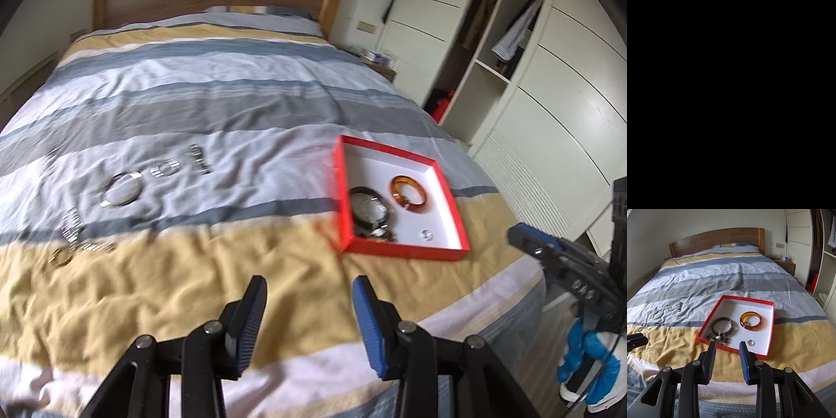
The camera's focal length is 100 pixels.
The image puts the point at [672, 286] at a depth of 648 mm.
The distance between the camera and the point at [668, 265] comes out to 1226 mm.
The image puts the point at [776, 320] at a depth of 319 mm.
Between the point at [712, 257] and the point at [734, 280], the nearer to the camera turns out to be the point at [734, 280].
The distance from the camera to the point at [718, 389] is 182 mm.
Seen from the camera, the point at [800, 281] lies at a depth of 1280 mm.
